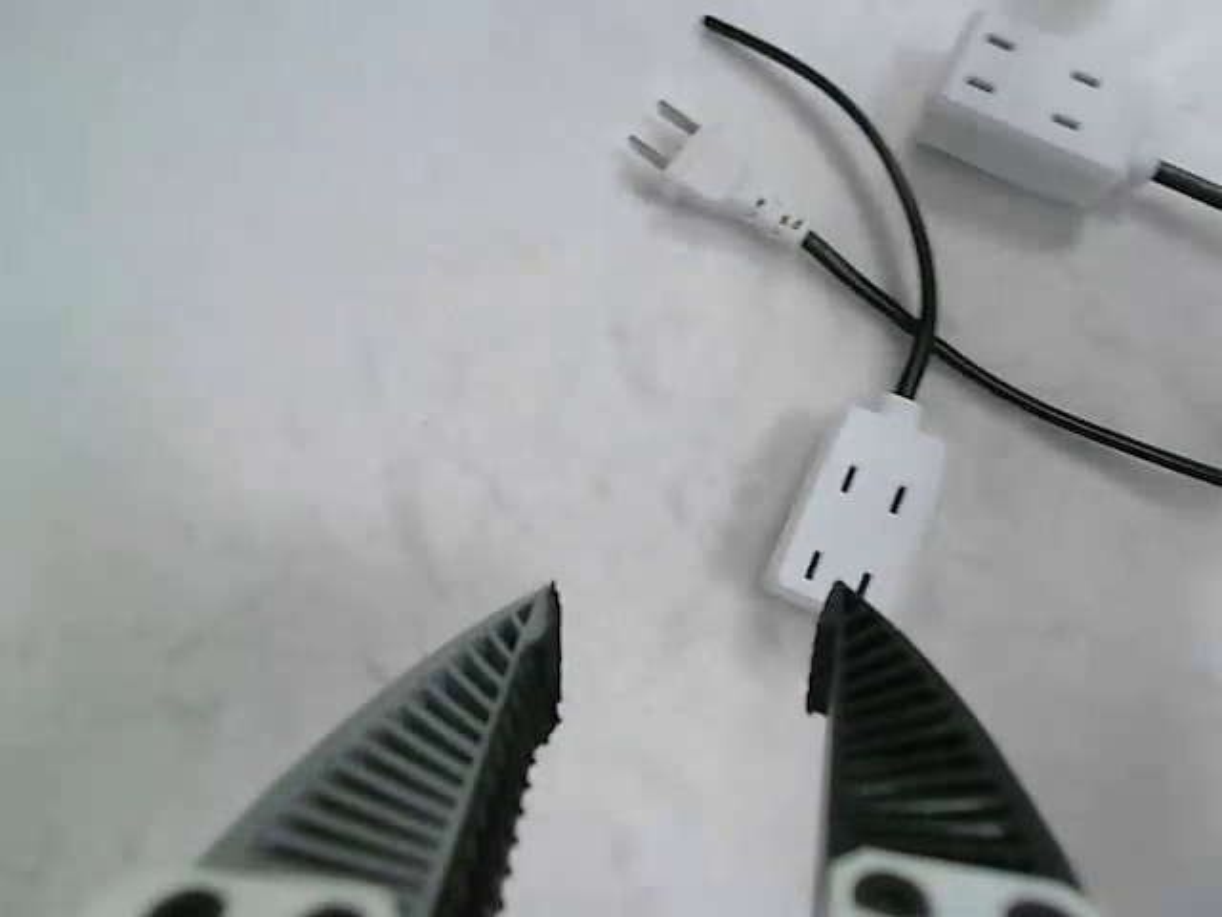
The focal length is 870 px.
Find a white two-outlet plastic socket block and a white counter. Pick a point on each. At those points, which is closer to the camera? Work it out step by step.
White two-outlet plastic socket block: pixel (860, 501), depth: about 18.9 cm
White counter: pixel (287, 346), depth: about 21.3 cm
Depths: 18.9 < 21.3
Closer: white two-outlet plastic socket block
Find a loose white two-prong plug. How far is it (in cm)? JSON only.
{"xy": [713, 167], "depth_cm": 20.2}
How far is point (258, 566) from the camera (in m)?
0.21
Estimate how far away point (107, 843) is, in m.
0.21
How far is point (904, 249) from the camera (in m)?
0.20
